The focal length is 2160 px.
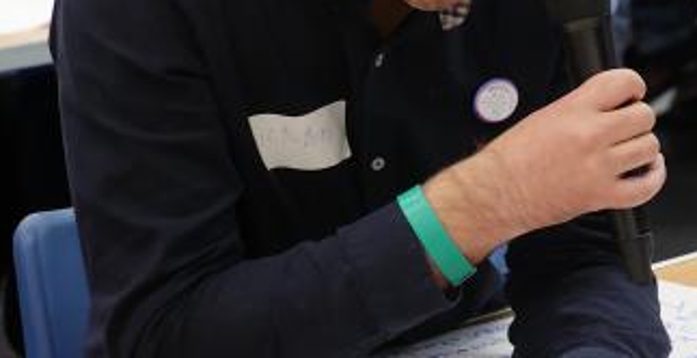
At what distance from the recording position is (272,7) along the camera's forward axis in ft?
5.70

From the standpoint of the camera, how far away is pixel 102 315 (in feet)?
5.50

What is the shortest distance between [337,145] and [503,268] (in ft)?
0.81

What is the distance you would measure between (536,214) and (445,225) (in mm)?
72

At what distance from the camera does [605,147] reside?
1.51 m

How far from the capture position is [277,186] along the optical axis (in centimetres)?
177

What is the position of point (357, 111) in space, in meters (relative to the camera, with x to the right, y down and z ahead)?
(0.01, -0.06, 1.77)

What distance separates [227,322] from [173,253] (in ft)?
0.25

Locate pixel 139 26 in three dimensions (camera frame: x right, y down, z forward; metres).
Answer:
(-0.16, -0.12, 1.68)

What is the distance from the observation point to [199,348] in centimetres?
160

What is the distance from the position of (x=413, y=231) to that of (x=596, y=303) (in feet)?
0.70

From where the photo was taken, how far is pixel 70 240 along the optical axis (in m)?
1.88

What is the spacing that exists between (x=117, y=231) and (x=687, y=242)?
2680mm

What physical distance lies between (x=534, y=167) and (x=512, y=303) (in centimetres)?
30

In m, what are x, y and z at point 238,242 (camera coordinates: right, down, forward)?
(-0.09, 0.05, 1.69)

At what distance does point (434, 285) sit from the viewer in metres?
1.58

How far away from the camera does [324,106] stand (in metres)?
1.77

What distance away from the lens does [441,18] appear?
1.78 meters
